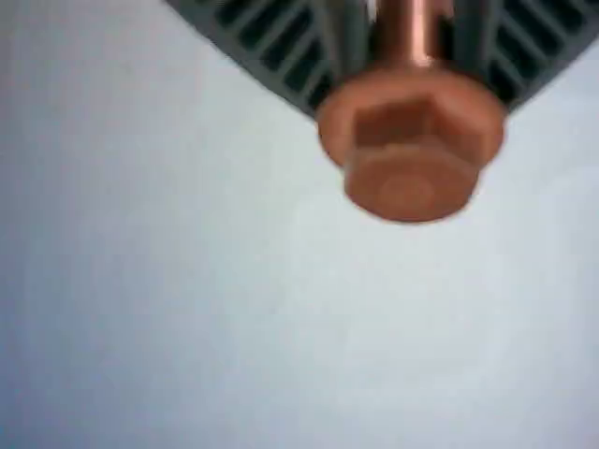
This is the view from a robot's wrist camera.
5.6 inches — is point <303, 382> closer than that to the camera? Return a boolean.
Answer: False
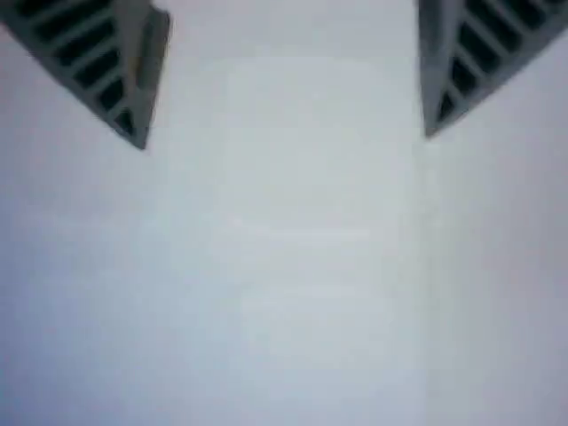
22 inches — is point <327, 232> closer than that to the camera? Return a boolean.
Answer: True
